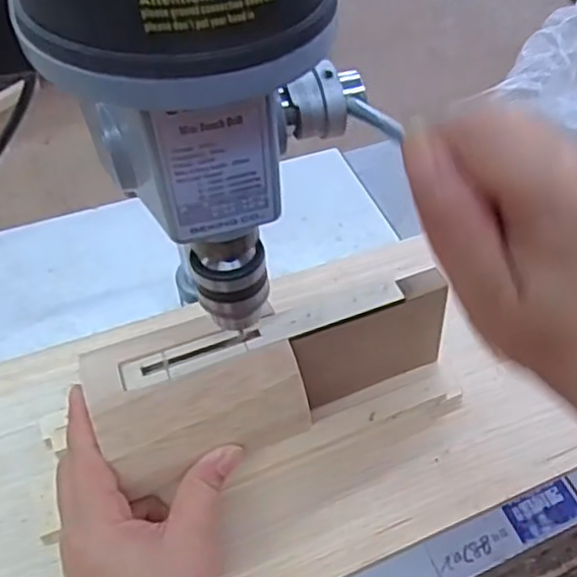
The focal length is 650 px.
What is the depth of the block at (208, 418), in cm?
33.5
